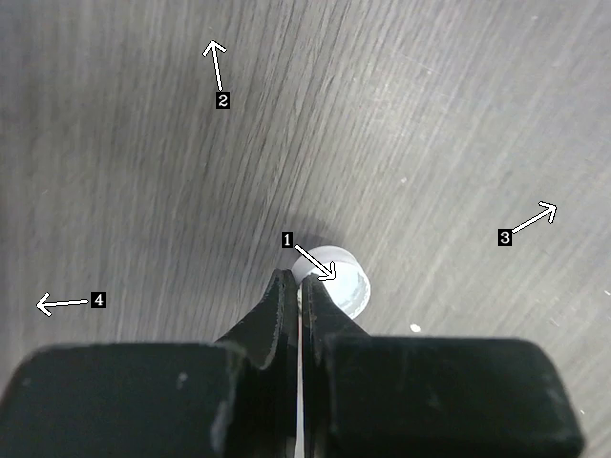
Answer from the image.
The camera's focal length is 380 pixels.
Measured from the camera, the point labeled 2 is 13 centimeters away.
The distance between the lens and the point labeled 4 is 18 centimeters.
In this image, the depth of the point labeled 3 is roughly 16 centimeters.
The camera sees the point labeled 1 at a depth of 14 centimeters.
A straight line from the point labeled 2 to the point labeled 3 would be 15 centimeters long.
